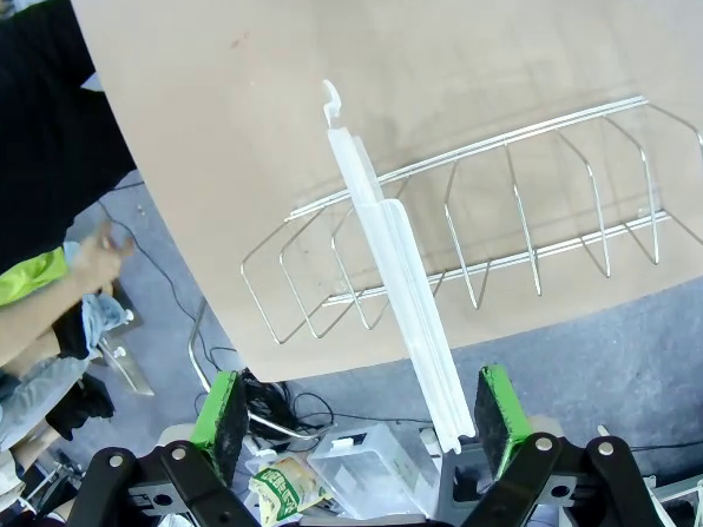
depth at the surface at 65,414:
221 cm
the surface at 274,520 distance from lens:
160 cm
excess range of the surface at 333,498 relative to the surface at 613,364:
54 cm
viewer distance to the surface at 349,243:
36 cm
